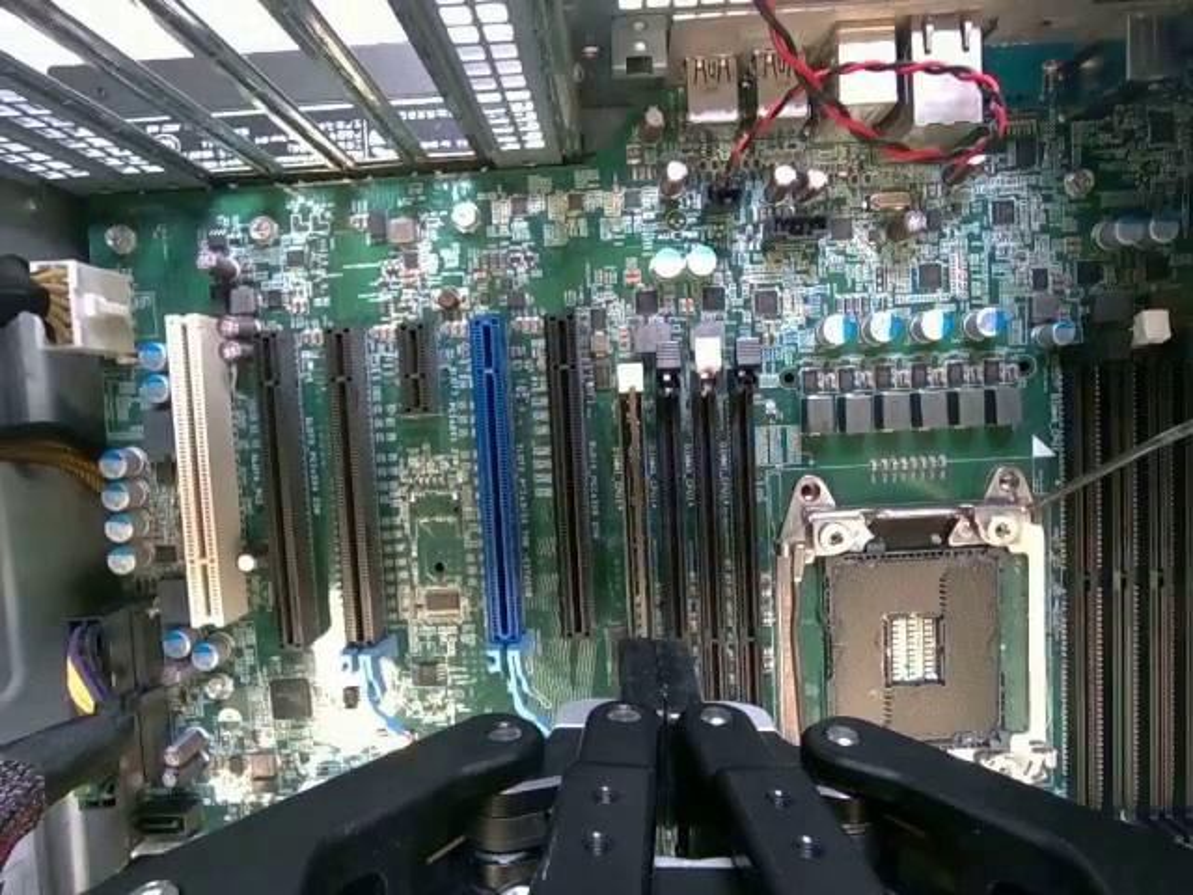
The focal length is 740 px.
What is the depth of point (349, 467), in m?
0.21
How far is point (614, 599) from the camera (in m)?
0.21
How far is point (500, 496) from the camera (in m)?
0.21
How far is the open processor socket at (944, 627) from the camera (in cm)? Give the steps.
Real span ≈ 7.3 cm
Endpoints: (795, 634), (1046, 623)
Apparent span = √((1046 − 795)² + (634 − 623)²) = 251 px
Distance from the camera = focal length × real span ÷ apparent span = 740 × 7.3 ÷ 251 = 21.5 cm
